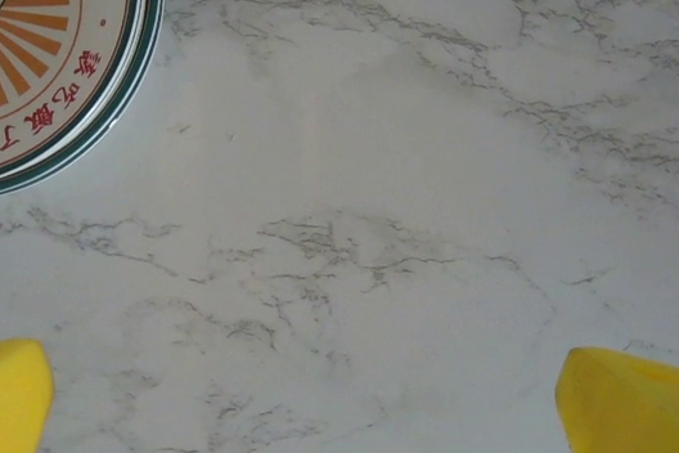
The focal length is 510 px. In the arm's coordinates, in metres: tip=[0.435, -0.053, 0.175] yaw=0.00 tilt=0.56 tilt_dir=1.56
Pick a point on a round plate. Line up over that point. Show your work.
Round plate: pixel (13, 36)
Where the gripper would land: (303, 285)
Gap right in the picture: about -0.138 m
Gap up in the picture: about 0.116 m
Picture right, in the arm's axes = (cos(yaw), sin(yaw)) = (cos(0.00), sin(0.00)) = (1.000, 0.000)
Picture up, in the arm's axes = (-sin(yaw), cos(yaw)) = (0.000, 1.000)
Move = gap right * picture right + gap up * picture up = -0.138 * (1.000, 0.000) + 0.116 * (0.000, 1.000) = (-0.138, 0.116) m
New position = tip + move = (0.435, -0.053) + (-0.138, 0.116) = (0.297, 0.063) m
Distance to move = sqrt((-0.138)^2 + 0.116^2) = 0.180 m
Lined up to begin with (within 0.02 m)? 0.180 >= 0.02, so no
